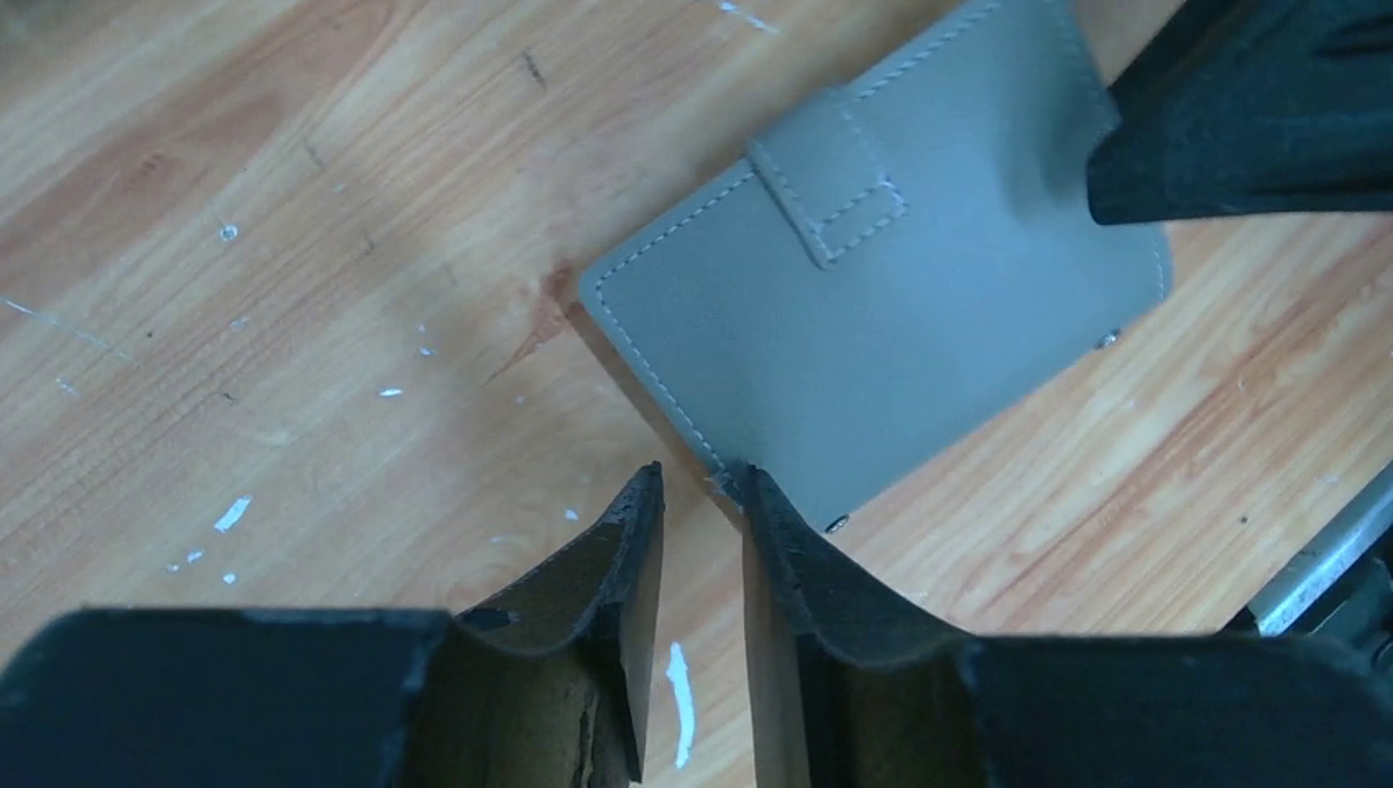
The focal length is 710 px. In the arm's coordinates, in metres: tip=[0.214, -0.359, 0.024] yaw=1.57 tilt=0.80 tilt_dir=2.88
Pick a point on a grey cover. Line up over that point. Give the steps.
Grey cover: at (882, 278)
Going straight down, the gripper lands at: (687, 469)
Gap right in the image ≈ 0.033 m
Gap up in the image ≈ 0.042 m
Image right, in the arm's axes = (cos(yaw), sin(yaw)) = (cos(1.57), sin(1.57)) = (0.001, 1.000)
Image up, in the arm's axes = (-sin(yaw), cos(yaw)) = (-1.000, 0.001)
Move = gap right × image right + gap up × image up = 0.033 × (0.001, 1.000) + 0.042 × (-1.000, 0.001) = (-0.042, 0.033) m
Goal = tip + move = (0.214, -0.359) + (-0.042, 0.033) = (0.172, -0.326) m
Length of the move = √((-0.042)² + 0.033²) = 0.053 m
Lined up before the move (within 0.02 m)? 0.053 ≥ 0.02, so no
